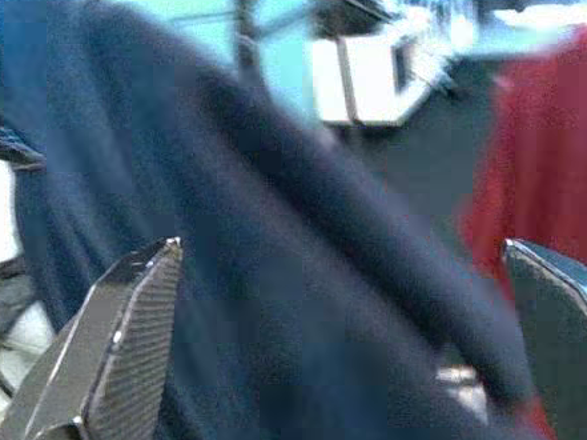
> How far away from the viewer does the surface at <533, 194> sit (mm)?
598
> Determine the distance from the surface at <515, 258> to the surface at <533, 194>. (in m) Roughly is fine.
0.54
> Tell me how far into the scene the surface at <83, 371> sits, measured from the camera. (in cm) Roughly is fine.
7
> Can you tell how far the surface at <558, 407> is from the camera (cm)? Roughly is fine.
9
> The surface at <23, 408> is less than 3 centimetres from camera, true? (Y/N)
N
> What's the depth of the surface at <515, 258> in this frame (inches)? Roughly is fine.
4
